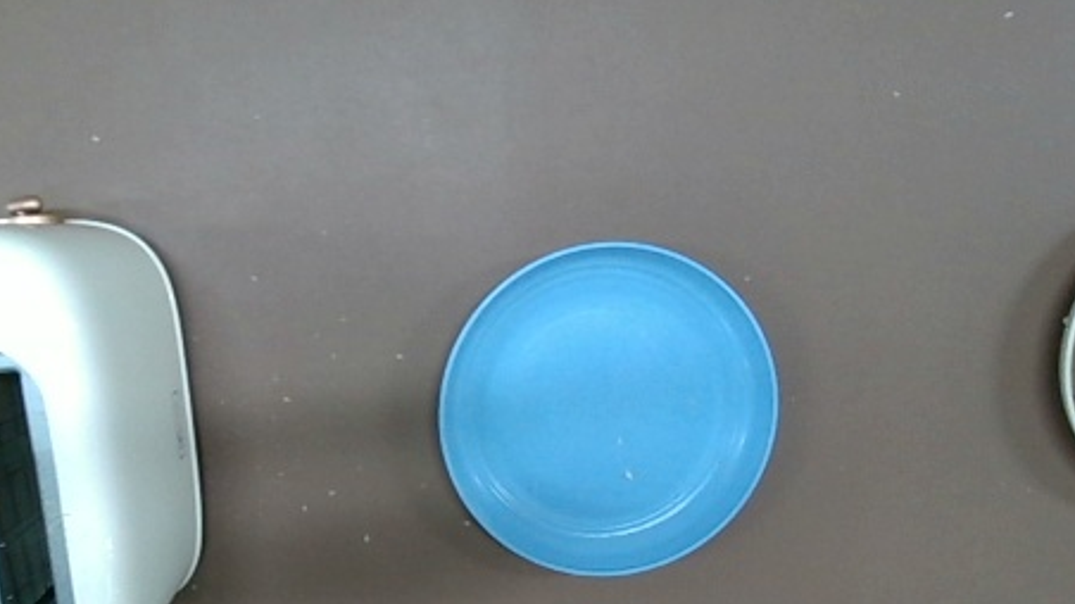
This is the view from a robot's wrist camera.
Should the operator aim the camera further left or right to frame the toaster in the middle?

left

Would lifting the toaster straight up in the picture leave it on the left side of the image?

yes

